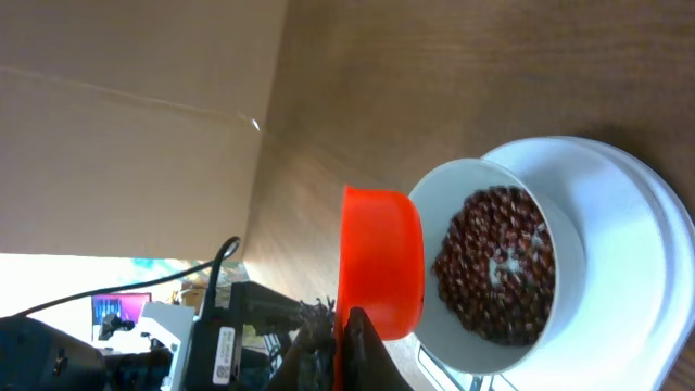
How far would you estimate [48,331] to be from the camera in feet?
0.634

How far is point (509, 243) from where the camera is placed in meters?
0.214

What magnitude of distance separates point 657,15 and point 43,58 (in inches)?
37.46

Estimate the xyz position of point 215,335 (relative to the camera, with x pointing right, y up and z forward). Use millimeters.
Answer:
(-72, -79, 197)

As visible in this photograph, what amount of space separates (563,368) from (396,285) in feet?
0.494

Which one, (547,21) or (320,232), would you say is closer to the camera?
(547,21)

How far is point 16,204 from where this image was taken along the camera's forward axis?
763 mm

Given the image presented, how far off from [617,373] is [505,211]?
0.097 meters

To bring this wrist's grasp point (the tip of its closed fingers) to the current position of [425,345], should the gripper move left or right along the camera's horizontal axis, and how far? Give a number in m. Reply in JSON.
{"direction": "right", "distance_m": 0.047}

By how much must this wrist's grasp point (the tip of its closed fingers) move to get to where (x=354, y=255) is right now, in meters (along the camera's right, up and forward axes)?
(0.003, 0.016, 0.013)

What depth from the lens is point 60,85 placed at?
73.1 centimetres

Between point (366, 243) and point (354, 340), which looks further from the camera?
point (366, 243)

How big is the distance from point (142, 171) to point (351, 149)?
60.7 centimetres

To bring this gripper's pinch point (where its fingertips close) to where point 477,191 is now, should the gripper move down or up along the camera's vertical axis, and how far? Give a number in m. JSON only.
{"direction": "up", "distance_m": 0.037}

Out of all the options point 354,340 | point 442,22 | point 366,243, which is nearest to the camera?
point 354,340

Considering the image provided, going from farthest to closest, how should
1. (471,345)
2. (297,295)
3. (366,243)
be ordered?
(297,295) > (471,345) > (366,243)

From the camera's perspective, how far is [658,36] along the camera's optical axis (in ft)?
0.647

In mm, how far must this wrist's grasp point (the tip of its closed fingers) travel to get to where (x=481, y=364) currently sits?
130

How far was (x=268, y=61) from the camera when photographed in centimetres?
87.6

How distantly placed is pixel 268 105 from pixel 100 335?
1.798 m

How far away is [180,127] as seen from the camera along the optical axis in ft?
2.789

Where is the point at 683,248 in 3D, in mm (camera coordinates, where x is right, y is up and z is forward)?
(157, -25, 161)

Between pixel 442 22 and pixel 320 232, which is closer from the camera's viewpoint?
pixel 442 22

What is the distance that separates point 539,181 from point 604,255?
53 mm

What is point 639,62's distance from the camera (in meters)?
0.204

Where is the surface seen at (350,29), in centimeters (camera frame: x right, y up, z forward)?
(0.9, 25.4, 54.2)

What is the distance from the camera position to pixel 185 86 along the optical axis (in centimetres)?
82.5
